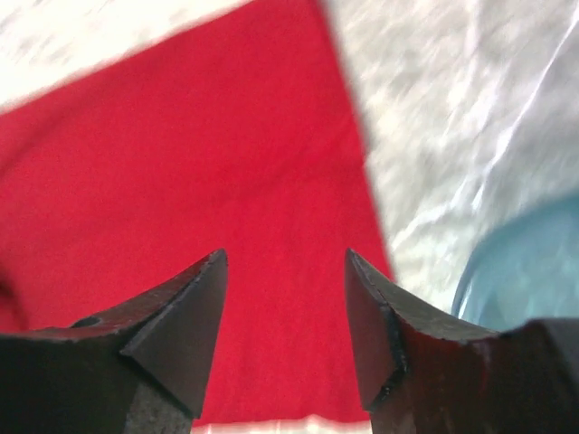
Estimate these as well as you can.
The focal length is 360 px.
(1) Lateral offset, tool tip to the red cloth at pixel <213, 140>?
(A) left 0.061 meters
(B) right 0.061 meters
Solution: A
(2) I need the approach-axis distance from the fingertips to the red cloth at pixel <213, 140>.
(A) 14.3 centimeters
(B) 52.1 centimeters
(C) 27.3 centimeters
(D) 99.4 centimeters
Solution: A
